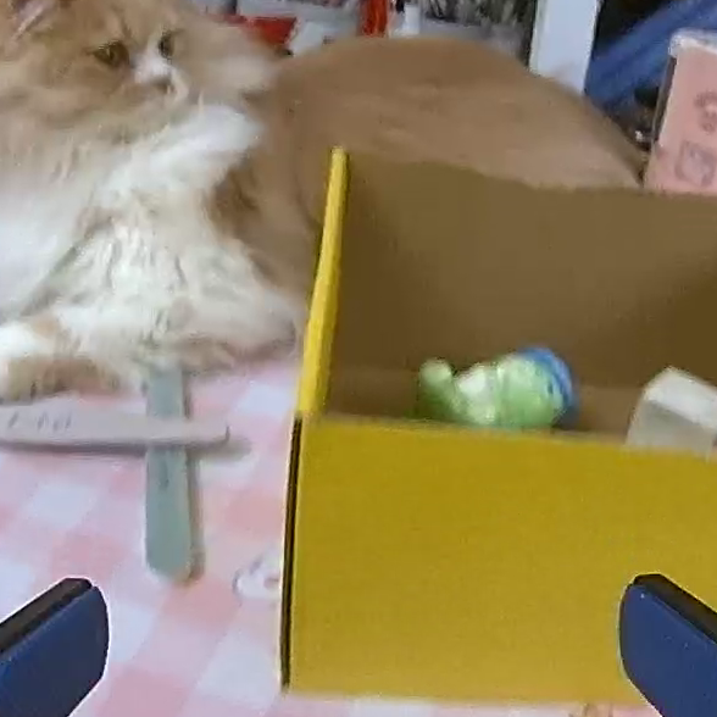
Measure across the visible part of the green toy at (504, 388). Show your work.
Real size ≈ 7.1 cm
Edges: (417, 388), (573, 388)
Apparent size = 573 - 417 = 156 px
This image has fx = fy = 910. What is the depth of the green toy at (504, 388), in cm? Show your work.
Depth = focal length × real size / apparent size = 910 × 7.1 / 156 = 41.4 cm
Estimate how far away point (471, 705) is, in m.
0.29
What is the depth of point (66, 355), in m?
0.41
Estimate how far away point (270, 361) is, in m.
0.45
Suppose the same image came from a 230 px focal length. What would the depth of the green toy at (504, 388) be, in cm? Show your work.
Depth = focal length × real size / apparent size = 230 × 7.1 / 156 = 10.5 cm
